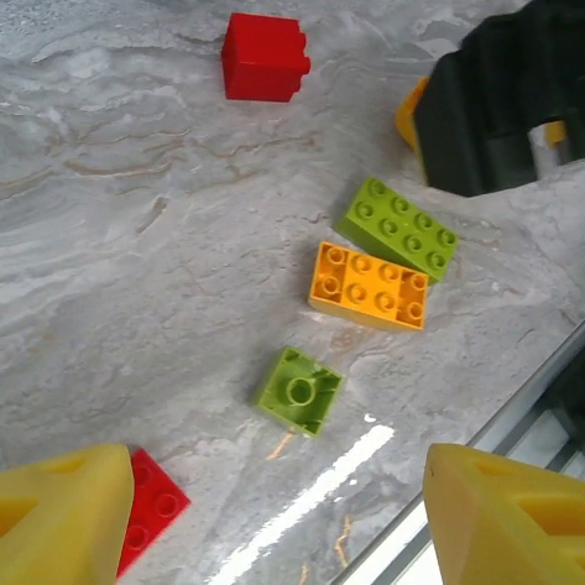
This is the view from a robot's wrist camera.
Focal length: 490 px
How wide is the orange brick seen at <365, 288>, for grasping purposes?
3.4cm
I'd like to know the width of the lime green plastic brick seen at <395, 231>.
3.4cm
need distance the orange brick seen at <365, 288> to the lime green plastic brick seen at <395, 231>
3.8cm
